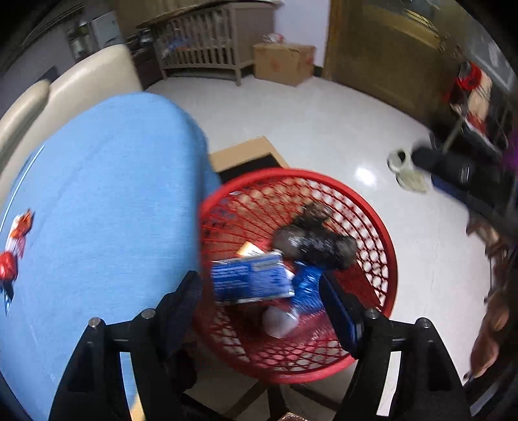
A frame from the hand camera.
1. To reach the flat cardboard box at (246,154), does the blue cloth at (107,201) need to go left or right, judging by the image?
Right
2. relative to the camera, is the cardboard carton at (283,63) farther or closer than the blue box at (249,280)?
Farther
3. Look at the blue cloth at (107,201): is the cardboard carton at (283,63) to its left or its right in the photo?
Right
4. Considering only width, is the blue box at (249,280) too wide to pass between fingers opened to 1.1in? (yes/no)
Yes
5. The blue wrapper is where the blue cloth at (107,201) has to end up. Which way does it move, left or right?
Right
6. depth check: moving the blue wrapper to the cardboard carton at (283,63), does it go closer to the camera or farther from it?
Farther
